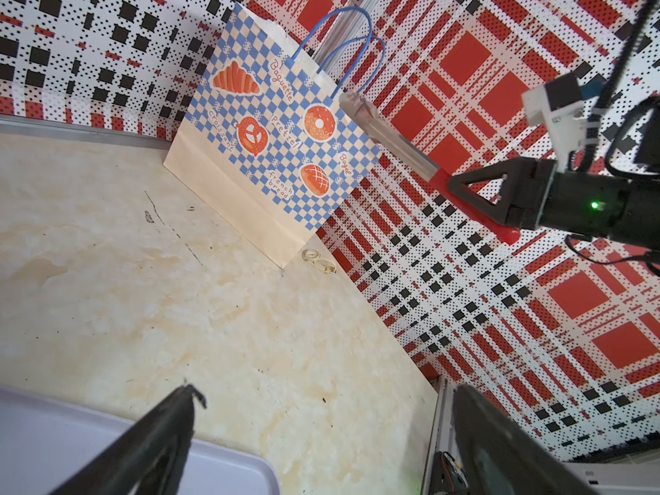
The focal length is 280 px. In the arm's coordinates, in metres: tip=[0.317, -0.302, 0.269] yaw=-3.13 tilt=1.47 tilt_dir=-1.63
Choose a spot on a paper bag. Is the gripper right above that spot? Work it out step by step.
Paper bag: pixel (260, 167)
Spot straight below the gripper: below the image
Gap right in the image ≈ -0.036 m
Gap up in the image ≈ 0.390 m
Image right, in the arm's axes = (cos(yaw), sin(yaw)) = (cos(-3.13), sin(-3.13)) = (-1.000, -0.012)
Image up, in the arm's axes = (-sin(yaw), cos(yaw)) = (0.012, -1.000)
Move = gap right × image right + gap up × image up = -0.036 × (-1.000, -0.012) + 0.390 × (0.012, -1.000) = (0.041, -0.390) m
Target = tip + move = (0.317, -0.302) + (0.041, -0.390) = (0.358, -0.692) m
Length of the move = √(0.041² + (-0.390)²) = 0.392 m
Lined up (within 0.02 m)? 0.392 ≥ 0.02, so no
